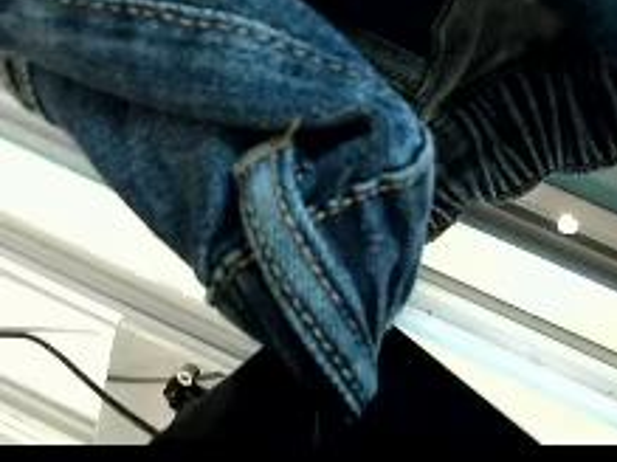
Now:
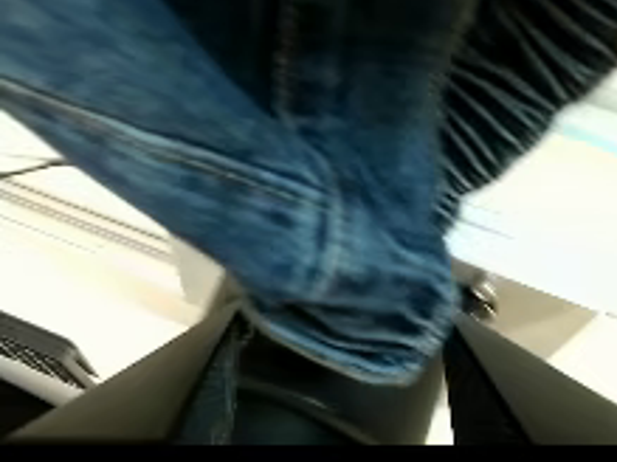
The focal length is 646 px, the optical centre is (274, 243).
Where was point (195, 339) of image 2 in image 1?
on the gripper
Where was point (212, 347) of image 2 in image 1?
on the gripper
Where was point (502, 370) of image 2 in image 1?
on the gripper
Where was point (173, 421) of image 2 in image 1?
on the gripper
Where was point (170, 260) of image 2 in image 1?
[79, 436]
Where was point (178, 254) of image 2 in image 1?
[94, 429]
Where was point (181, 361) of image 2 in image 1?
on the gripper
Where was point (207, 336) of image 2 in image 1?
on the gripper
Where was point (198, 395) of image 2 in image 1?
on the gripper
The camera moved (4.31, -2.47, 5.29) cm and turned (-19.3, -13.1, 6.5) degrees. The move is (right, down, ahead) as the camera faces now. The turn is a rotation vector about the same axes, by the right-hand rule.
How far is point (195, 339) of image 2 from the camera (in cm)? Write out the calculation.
In image 1: it moves with the camera, so can't triangulate
Depth ≈ 13.2 cm
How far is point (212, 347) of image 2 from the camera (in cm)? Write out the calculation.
In image 1: it moves with the camera, so can't triangulate
Depth ≈ 12.9 cm
